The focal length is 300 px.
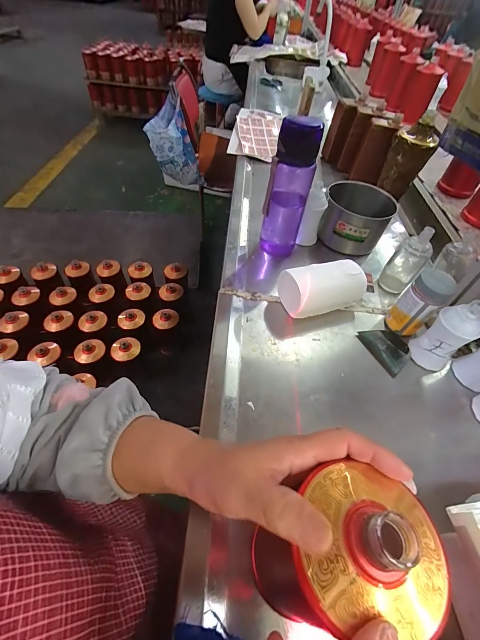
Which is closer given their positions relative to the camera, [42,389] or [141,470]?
[141,470]

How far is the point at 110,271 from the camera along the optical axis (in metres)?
1.109

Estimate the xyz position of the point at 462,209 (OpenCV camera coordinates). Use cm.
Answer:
(53.3, -26.4, 71.7)

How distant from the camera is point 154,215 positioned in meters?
1.551

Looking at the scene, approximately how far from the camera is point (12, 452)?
0.245 metres

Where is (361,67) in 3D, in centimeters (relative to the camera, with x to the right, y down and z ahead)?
(71.2, -148.6, 175.8)

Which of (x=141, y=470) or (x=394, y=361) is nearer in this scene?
(x=141, y=470)

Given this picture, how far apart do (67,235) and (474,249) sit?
5.217 ft

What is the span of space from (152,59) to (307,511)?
283.0 centimetres

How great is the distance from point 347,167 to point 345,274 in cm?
52.2

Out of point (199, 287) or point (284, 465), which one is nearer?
point (284, 465)

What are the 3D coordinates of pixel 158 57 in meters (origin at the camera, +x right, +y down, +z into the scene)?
(-0.569, -1.842, 2.095)

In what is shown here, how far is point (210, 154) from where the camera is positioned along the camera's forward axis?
1444mm

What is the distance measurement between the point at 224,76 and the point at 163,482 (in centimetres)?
225.5

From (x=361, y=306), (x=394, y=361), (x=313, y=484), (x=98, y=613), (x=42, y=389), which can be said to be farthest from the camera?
(x=361, y=306)

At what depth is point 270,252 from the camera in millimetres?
615

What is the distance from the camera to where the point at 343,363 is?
0.468m

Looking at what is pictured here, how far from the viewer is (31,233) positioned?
1.527 meters

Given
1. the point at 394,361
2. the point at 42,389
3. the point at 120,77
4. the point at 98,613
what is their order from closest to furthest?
the point at 98,613
the point at 42,389
the point at 394,361
the point at 120,77

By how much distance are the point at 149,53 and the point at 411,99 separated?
1837 millimetres

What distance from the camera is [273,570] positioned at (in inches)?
9.49

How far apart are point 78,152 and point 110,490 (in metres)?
2.519

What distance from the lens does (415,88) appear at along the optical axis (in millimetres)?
1144
